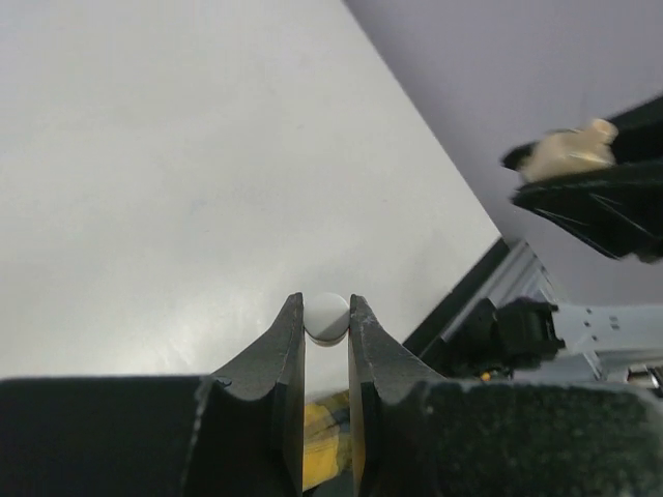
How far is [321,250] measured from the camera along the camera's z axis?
54.6 centimetres

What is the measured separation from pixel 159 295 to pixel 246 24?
43.5 cm

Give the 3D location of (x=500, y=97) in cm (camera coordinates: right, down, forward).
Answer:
(30.0, -28.1, 72.2)

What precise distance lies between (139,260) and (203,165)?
144 millimetres

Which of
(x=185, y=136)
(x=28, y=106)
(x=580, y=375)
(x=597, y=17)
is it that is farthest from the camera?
(x=580, y=375)

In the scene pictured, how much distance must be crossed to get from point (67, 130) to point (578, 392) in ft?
1.692

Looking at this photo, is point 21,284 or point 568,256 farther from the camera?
point 568,256

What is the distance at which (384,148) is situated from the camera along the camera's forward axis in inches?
26.66

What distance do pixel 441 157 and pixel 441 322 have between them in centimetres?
31.5

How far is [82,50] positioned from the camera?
0.463 metres

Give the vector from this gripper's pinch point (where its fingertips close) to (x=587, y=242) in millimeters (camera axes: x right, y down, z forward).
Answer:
(149, -24, 83)

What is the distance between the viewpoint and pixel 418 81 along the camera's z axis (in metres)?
0.808

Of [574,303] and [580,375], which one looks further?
[574,303]

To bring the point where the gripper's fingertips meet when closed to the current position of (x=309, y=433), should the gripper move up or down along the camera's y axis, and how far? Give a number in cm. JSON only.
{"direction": "down", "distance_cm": 16.1}

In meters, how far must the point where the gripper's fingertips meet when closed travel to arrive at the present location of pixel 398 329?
0.439

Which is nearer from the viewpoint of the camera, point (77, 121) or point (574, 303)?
point (77, 121)

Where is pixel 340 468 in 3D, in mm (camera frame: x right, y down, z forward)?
(8, 223, 422)

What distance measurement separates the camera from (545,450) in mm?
31

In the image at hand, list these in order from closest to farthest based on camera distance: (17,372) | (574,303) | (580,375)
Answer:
1. (17,372)
2. (580,375)
3. (574,303)

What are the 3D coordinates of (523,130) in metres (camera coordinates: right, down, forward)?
(0.341, -0.222, 0.722)

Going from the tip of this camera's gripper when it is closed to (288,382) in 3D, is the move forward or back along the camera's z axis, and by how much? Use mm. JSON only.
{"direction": "back", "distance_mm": 76}

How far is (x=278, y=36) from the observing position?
636mm

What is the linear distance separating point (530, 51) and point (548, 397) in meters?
0.780

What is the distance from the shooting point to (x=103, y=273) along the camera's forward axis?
15.78 inches

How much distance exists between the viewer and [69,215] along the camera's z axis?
0.402 meters

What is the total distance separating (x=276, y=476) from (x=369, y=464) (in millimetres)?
16

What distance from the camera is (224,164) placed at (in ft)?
1.680
